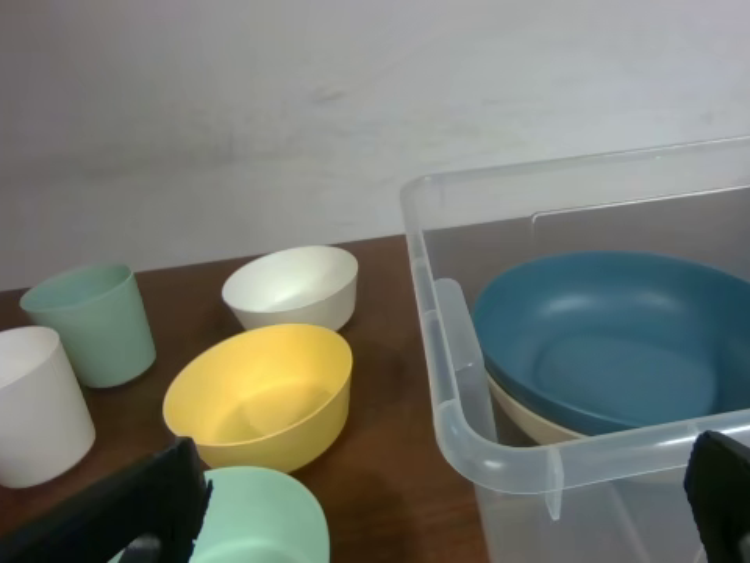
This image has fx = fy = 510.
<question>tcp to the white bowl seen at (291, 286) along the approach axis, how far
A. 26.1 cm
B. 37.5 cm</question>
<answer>B.</answer>
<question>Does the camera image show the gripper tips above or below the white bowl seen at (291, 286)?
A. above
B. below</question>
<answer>B.</answer>
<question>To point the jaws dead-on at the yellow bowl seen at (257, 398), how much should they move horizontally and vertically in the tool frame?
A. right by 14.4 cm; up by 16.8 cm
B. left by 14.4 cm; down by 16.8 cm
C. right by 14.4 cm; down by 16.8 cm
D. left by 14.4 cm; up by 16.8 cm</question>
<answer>B.</answer>
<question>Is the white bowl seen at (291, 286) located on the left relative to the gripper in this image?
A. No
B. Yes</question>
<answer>B.</answer>
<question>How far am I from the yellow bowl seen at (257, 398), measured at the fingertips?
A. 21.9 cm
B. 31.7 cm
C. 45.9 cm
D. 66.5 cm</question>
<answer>B.</answer>
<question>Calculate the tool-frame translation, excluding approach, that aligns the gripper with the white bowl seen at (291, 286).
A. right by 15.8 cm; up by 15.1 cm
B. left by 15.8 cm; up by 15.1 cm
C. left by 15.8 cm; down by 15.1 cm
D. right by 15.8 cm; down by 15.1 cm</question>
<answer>C.</answer>
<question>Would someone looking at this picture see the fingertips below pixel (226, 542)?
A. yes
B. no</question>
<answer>B.</answer>
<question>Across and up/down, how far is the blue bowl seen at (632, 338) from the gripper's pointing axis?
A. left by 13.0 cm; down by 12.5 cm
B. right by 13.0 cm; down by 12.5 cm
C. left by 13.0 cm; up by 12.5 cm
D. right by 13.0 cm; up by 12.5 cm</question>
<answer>B.</answer>
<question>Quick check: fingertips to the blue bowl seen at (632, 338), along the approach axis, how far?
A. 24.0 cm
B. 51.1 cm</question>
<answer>A.</answer>
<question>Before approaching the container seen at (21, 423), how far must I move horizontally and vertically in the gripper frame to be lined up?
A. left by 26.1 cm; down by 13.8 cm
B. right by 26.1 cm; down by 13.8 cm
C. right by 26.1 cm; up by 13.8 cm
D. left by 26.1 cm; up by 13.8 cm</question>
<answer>A.</answer>
